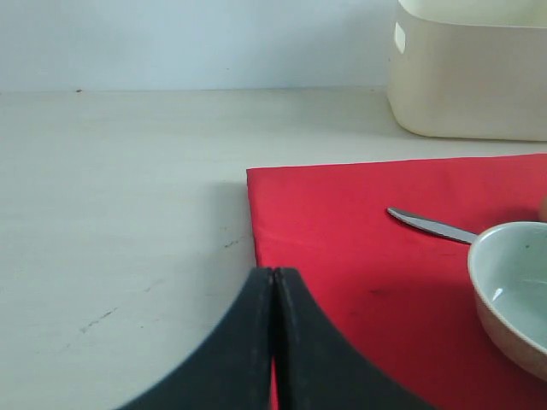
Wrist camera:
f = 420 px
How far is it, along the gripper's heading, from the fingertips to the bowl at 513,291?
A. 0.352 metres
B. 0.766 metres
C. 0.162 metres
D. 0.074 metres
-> C. 0.162 metres
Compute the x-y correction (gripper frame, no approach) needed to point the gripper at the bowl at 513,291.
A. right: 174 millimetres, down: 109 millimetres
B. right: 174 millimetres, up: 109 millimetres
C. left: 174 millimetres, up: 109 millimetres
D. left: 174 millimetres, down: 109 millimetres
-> A. right: 174 millimetres, down: 109 millimetres
